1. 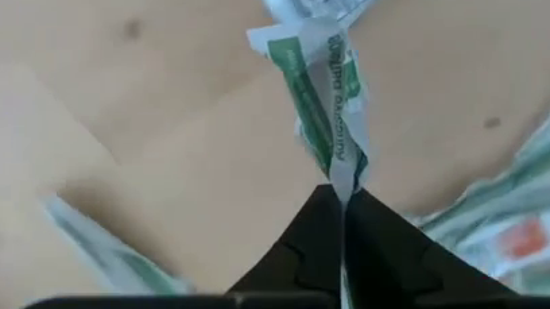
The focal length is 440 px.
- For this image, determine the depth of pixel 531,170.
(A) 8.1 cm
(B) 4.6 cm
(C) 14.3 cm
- C
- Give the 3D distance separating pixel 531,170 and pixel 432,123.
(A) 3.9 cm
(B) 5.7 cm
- A
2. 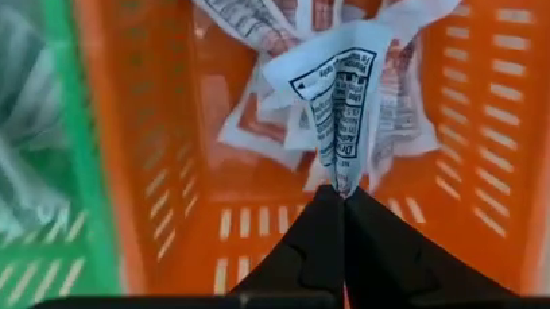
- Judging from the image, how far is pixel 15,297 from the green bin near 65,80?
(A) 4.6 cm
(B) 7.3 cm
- B
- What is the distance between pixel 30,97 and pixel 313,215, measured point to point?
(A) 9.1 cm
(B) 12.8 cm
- A
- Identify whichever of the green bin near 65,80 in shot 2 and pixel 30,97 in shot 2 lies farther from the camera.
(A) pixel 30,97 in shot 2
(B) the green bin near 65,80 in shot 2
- A
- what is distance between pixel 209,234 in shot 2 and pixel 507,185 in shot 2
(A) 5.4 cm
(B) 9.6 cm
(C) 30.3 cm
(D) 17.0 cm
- B
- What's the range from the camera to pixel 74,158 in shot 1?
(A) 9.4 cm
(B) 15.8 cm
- B
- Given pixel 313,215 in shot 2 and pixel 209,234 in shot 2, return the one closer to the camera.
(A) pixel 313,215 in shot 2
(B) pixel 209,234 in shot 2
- A
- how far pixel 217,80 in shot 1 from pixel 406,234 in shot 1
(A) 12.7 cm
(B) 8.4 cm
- B
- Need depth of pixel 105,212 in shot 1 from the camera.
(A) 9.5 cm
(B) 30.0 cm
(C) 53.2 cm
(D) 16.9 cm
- D
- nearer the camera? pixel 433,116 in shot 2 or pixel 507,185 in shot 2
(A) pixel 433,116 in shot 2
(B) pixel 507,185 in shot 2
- B
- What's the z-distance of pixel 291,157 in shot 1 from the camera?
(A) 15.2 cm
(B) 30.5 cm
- A
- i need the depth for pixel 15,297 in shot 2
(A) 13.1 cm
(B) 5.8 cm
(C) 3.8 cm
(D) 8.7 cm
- A
